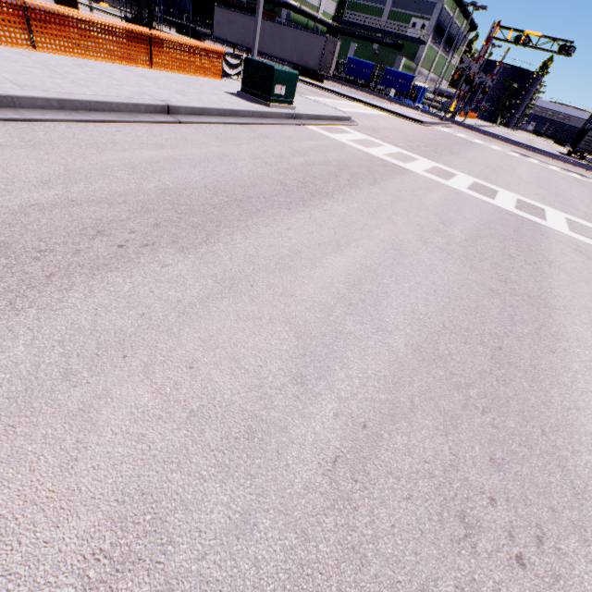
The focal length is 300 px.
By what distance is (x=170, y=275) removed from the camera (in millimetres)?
2744

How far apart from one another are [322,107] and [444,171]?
21.9 feet

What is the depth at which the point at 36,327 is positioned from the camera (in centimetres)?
201

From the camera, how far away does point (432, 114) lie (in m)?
32.4

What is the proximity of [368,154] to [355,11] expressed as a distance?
61.7m

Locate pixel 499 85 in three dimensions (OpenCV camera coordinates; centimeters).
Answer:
(5177, -5341, 7512)

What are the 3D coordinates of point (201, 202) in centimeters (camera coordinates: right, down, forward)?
(-129, -127, 402)

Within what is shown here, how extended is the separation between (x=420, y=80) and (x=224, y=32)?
38.0 meters

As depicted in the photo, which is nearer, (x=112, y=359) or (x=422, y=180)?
(x=112, y=359)

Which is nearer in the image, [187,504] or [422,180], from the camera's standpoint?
[187,504]

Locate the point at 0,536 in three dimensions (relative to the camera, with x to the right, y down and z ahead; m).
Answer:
(-1.24, 1.01, 1.24)

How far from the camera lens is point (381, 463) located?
1.87m

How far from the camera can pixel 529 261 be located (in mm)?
5344

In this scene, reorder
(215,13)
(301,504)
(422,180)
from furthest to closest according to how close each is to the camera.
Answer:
(215,13) → (422,180) → (301,504)

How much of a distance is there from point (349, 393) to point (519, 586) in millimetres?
1289

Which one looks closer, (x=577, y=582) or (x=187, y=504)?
(x=187, y=504)

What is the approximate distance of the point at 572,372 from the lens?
309 centimetres

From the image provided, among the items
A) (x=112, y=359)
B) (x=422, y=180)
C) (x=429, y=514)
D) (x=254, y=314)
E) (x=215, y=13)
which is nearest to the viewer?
(x=429, y=514)

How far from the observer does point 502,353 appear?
3047 millimetres

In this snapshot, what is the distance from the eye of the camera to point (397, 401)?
226 cm

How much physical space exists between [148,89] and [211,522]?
933 cm

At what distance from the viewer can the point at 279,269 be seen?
3.24 m

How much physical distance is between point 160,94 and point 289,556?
30.1 feet
